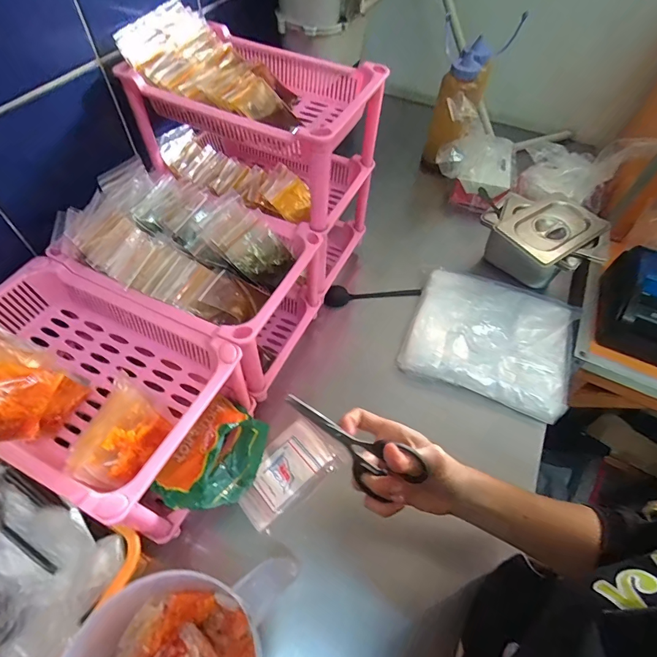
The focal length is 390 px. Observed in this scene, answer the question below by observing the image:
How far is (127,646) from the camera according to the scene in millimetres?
337

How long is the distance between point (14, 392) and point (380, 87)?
549mm

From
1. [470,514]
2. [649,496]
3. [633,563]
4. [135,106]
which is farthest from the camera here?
[649,496]

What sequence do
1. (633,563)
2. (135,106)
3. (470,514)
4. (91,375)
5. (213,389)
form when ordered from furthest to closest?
(135,106), (91,375), (213,389), (470,514), (633,563)

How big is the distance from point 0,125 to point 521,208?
2.530 feet

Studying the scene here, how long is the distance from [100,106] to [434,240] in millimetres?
766

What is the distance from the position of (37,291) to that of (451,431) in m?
0.620

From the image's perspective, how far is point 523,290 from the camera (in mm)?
714

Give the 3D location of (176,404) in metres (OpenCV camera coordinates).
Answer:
(-0.175, 0.088, 0.446)

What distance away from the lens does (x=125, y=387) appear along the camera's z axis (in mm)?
363

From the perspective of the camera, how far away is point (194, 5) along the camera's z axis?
1.943ft

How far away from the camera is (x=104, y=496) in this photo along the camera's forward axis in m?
0.333

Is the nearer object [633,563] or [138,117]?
[633,563]

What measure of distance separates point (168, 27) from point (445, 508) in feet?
2.246

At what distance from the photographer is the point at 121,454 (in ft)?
1.191

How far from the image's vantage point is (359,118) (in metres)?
0.579

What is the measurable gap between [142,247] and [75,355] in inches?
6.14

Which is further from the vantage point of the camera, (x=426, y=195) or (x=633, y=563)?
(x=426, y=195)

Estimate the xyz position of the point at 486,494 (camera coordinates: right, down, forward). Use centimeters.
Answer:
(14.5, 15.2, 35.5)

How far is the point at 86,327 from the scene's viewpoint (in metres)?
0.501

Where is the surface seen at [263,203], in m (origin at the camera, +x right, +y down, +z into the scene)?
(-0.094, -0.180, 0.559)

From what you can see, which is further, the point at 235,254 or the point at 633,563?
the point at 235,254

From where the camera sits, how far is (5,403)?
0.898 ft
